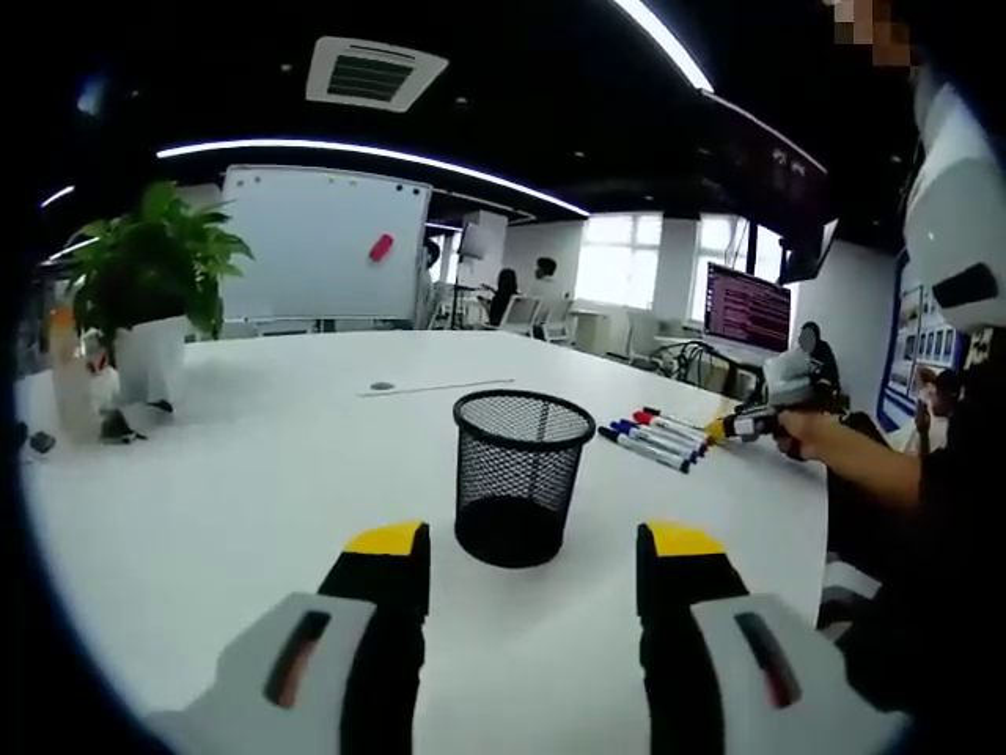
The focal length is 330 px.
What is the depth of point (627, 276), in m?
4.73
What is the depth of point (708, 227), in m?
3.70
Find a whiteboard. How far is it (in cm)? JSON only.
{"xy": [312, 224], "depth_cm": 100.9}
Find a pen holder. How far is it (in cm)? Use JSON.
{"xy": [539, 423], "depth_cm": 25.2}
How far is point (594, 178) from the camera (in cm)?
395.9
